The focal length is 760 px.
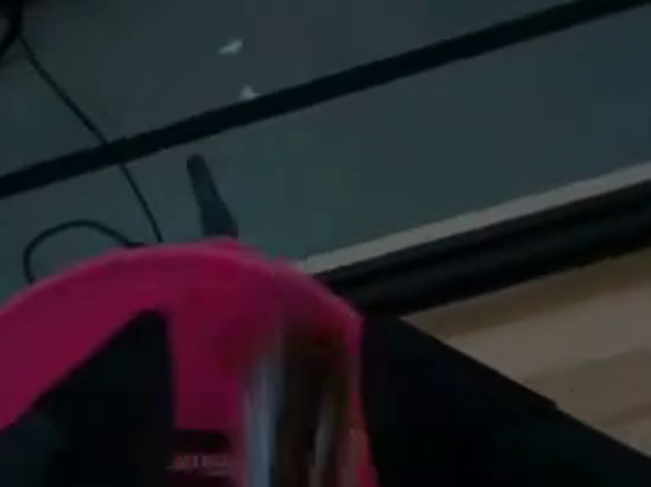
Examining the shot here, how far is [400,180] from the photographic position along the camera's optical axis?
143.6 centimetres

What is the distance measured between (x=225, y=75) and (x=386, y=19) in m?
0.378

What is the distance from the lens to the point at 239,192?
1466 millimetres

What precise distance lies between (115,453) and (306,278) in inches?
5.55

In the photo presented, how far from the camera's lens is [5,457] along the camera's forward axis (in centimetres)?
6.2

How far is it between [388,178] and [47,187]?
0.709m

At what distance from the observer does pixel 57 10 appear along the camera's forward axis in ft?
6.246

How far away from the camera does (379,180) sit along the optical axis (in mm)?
1443

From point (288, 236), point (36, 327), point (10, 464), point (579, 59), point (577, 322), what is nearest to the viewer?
point (10, 464)

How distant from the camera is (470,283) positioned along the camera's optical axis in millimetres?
325

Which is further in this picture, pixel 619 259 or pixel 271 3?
pixel 271 3

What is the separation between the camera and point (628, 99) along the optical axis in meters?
1.481

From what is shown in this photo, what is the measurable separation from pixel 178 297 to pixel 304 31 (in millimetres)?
1577

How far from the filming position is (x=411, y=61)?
1.614 metres

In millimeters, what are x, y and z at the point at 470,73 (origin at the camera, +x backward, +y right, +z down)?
(-1570, 283, -343)

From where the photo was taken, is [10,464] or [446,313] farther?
[446,313]

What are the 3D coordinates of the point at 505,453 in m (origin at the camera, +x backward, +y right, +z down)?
(-0.070, 0.015, 0.019)
